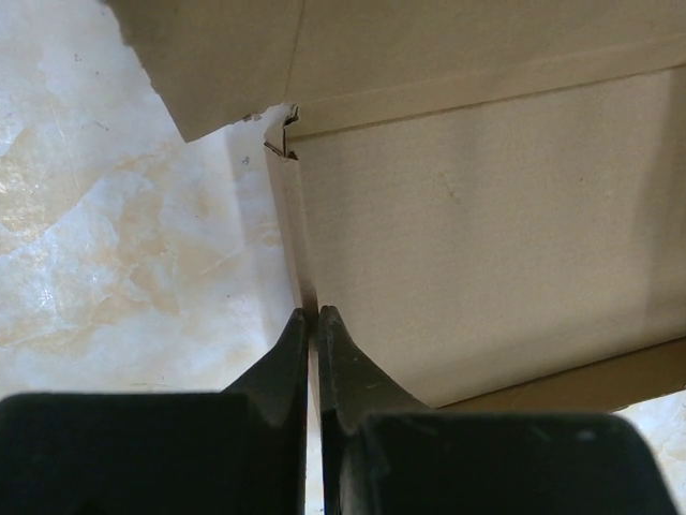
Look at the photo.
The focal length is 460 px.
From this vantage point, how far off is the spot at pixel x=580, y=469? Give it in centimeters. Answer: 3 cm
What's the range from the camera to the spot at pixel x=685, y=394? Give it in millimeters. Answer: 254 mm
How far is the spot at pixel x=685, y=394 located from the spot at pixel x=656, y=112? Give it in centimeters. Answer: 16 cm
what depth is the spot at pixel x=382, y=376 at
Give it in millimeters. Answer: 93 mm
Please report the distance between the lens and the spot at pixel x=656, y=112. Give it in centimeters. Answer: 19 cm
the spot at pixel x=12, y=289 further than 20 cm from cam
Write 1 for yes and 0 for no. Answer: 0
